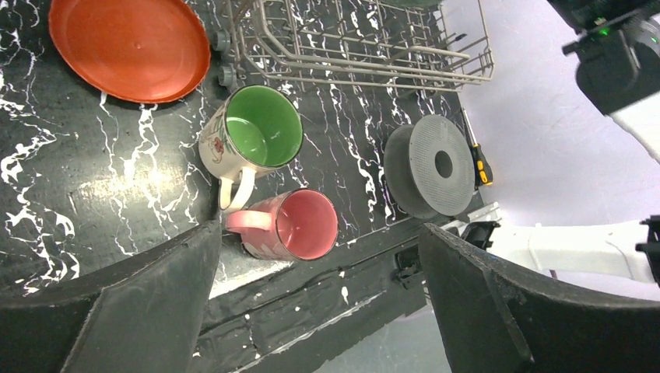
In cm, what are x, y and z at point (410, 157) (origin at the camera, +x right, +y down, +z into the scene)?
(15.3, -5.7, 59.5)

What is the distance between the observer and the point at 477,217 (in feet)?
2.621

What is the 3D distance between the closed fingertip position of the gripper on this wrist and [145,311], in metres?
0.078

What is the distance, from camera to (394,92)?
70.0cm

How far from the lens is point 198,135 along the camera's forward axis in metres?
0.456

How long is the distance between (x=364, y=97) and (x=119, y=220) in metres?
0.463

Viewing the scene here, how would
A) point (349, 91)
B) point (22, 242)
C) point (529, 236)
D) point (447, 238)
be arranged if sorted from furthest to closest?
point (349, 91) → point (529, 236) → point (22, 242) → point (447, 238)

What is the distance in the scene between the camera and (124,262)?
96 millimetres

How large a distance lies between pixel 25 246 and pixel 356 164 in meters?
0.465

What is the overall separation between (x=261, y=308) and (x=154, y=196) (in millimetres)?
209

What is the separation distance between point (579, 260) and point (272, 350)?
439mm

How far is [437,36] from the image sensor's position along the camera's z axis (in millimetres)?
824

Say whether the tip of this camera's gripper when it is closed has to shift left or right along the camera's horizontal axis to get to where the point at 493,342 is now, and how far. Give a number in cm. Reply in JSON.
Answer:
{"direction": "right", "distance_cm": 4.6}

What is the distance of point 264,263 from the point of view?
0.481 m

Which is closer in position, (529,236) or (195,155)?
(195,155)

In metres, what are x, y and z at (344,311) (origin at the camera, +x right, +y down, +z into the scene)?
(0.033, 0.197, 0.543)

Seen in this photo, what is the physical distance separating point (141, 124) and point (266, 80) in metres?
0.200

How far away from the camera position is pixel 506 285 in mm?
80

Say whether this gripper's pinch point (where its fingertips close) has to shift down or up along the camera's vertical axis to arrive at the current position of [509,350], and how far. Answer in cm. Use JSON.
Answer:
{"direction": "down", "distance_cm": 2.0}

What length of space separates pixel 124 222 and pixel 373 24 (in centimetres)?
59.4

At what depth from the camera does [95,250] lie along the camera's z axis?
36.9 cm

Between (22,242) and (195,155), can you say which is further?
(195,155)

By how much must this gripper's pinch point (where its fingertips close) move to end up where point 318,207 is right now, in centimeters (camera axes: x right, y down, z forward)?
(-0.4, 0.5, 27.7)

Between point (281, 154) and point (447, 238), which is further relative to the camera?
point (281, 154)

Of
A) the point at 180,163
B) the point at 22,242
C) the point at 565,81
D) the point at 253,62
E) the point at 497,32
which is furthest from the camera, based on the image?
the point at 497,32

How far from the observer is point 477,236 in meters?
0.572

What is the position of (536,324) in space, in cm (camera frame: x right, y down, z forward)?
(4.4, 2.8, 6.8)
